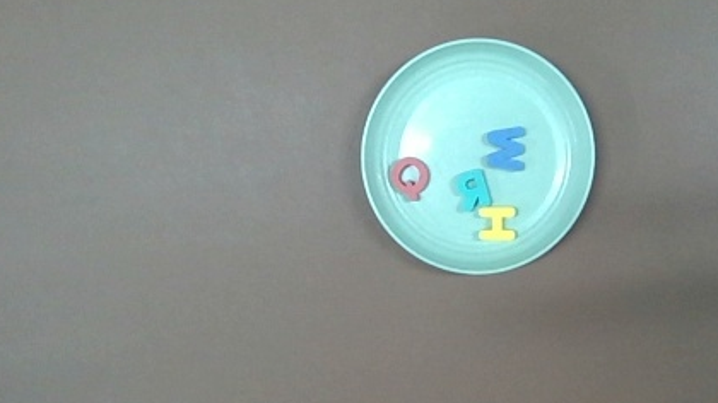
(1) Do you see a pale mint green round plate anywhere? Format: JSON
Solution: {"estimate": true}
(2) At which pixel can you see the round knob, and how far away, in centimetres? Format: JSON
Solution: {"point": null, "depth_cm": null}
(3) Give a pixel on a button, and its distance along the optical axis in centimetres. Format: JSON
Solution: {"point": null, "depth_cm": null}
